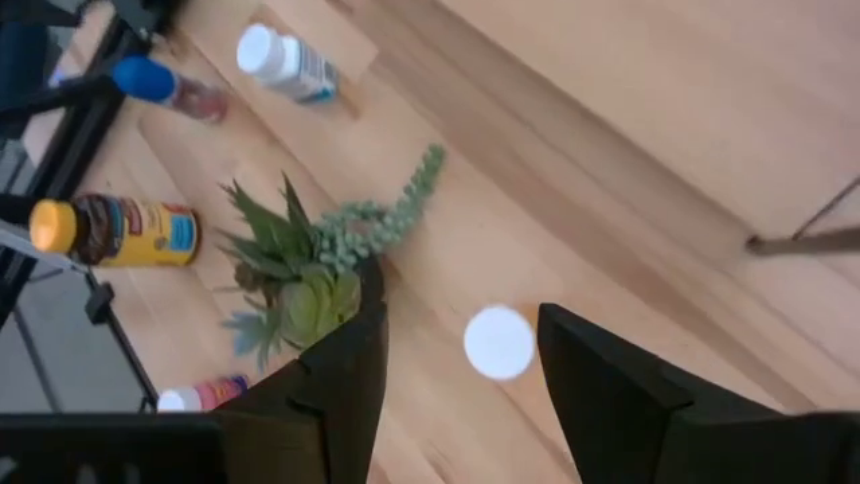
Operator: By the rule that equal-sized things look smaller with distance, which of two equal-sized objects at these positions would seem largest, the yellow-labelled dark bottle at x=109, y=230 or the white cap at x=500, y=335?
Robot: the white cap
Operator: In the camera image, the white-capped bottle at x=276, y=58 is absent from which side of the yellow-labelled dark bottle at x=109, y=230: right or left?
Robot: left
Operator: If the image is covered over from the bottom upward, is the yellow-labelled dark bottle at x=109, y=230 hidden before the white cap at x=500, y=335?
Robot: no
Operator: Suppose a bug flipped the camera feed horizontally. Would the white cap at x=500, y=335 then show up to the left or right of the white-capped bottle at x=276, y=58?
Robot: left
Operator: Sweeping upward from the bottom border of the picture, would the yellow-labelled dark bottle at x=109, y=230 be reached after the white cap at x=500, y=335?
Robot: yes
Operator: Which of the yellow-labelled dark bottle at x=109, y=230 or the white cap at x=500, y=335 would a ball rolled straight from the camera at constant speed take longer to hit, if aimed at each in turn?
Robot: the yellow-labelled dark bottle
